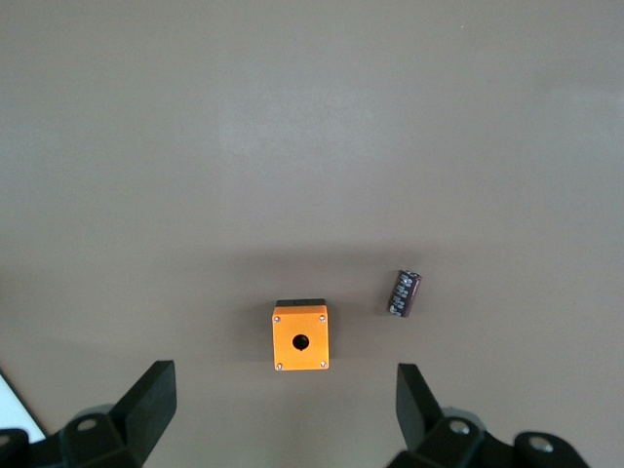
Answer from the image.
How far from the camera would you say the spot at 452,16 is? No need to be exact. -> 49 cm.
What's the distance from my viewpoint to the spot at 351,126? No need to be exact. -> 51 cm.
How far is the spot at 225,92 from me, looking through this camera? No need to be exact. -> 50 cm.
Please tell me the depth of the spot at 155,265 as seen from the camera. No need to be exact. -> 54 cm.
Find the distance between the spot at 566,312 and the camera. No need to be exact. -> 56 cm.
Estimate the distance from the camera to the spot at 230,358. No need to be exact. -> 56 cm.
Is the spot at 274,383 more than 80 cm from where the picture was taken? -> No.
